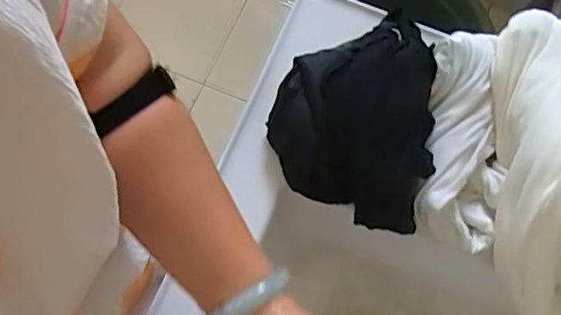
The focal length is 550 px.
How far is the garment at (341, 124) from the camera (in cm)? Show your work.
Endpoints: (396, 13), (398, 234)
True size: about 19.1 cm
Apparent size = sqrt((398 - 396)^2 + (234 - 13)^2) = 221 px
Depth = focal length * true size / apparent size = 550 * 19.1 / 221 = 47.5 cm
